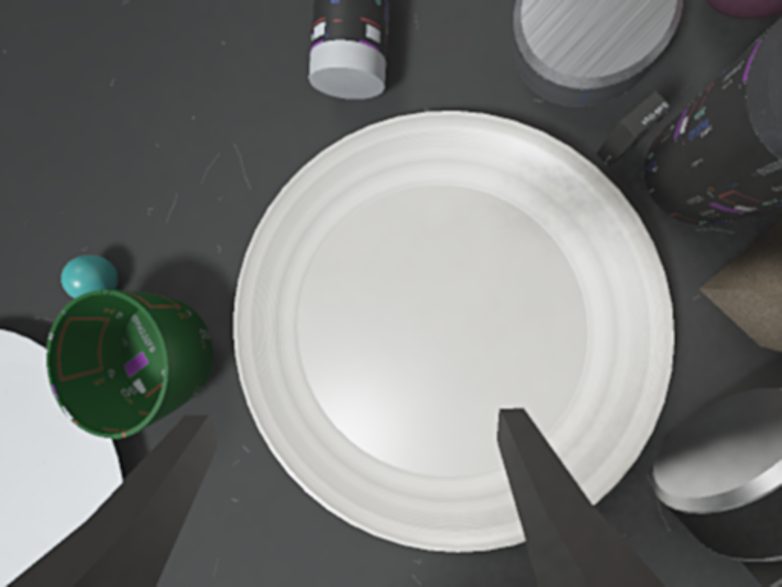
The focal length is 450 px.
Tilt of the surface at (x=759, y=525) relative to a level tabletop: 23°
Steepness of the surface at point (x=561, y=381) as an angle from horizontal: 0°
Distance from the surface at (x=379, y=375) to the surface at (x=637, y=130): 205 millimeters
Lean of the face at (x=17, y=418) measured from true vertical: 90°
